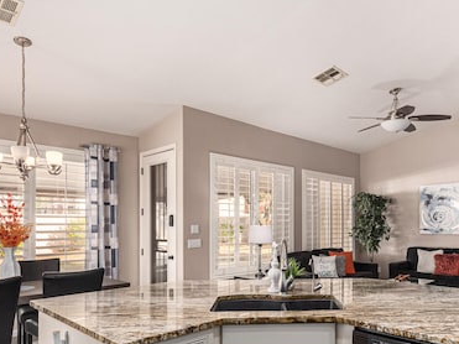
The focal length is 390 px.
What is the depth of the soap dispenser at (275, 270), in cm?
262.1
